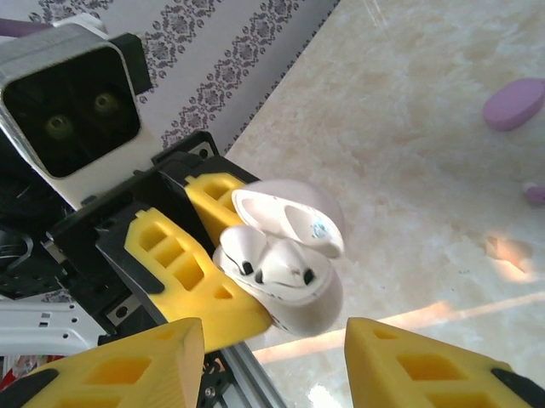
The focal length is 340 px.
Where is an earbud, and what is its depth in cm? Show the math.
Position in the image: (243, 242)
Edge pixels: (233, 262), (250, 227)
Span in the image = √((250 - 233)² + (262 - 227)²) = 39 px
True span ≈ 1.3 cm
Depth = focal length × true span / span in the image = 340 × 1.3 / 39 = 11.3 cm
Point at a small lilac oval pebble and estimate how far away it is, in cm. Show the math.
Position in the image: (512, 106)
Edge pixels: (504, 86), (528, 119)
Span in the image = √((528 - 504)² + (119 - 86)²) = 41 px
True span ≈ 4.5 cm
Depth = focal length × true span / span in the image = 340 × 4.5 / 41 = 37.3 cm
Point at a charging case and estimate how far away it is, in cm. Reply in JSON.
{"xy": [294, 210], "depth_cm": 10.6}
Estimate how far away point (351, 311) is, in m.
0.389
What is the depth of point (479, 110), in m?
0.402
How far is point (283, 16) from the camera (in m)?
0.711
